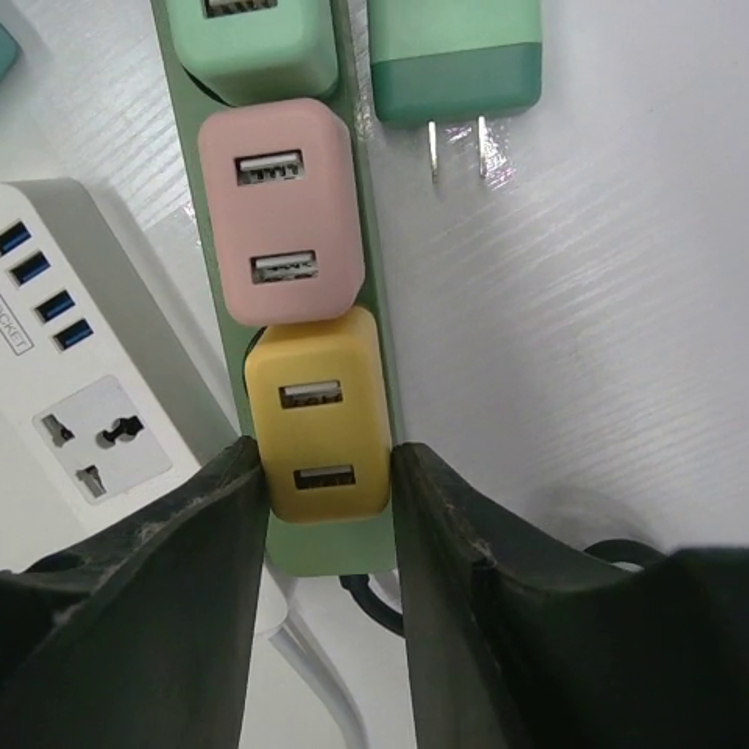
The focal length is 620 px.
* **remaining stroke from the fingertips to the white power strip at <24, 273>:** 2 inches
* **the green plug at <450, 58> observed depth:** 6 inches
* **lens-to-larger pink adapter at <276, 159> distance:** 4 inches
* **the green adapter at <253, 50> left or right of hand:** Left
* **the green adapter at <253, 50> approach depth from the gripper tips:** 1 inch
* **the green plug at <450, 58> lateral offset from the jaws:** Right 1 inch
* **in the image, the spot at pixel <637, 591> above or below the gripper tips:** Below
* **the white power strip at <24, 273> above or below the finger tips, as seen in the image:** Above
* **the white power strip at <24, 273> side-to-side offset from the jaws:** Left 3 inches
